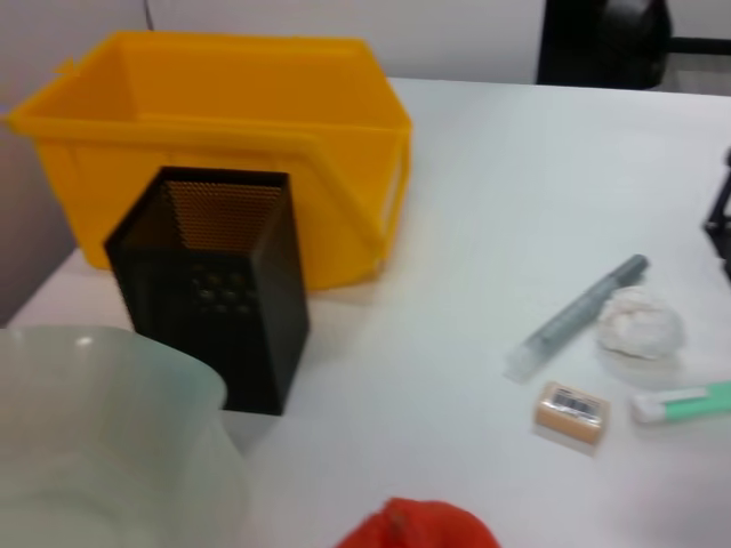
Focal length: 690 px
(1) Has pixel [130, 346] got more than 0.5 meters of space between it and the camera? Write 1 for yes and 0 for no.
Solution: 0
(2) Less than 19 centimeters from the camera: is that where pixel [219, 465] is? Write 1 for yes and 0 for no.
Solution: 0
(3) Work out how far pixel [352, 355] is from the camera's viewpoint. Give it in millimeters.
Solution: Depth: 405 millimeters.
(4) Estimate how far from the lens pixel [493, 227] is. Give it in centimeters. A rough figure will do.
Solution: Estimated at 50 centimeters.
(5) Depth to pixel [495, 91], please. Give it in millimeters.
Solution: Estimated at 673 millimeters.
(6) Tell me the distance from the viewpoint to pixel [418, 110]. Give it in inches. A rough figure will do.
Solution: Somewhere near 26 inches.
